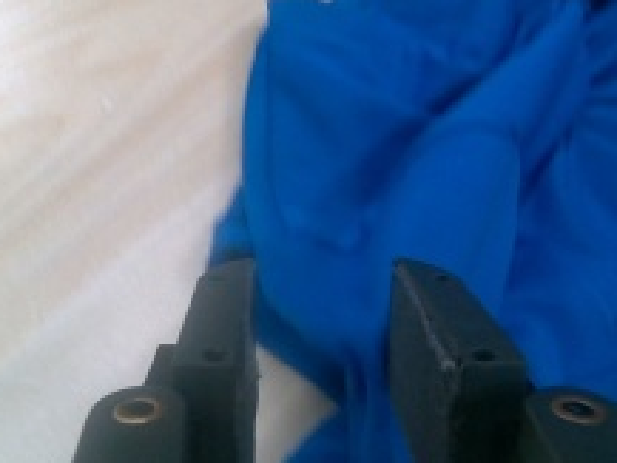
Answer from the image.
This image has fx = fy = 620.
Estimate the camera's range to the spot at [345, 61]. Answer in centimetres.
roughly 21.0 centimetres
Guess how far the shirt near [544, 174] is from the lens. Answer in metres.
roughly 0.216 metres
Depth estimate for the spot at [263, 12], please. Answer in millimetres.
roughly 231 millimetres
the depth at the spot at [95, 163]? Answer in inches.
roughly 7.2 inches
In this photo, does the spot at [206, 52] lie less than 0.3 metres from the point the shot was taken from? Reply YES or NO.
YES
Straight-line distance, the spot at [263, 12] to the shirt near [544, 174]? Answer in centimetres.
roughly 11.5 centimetres
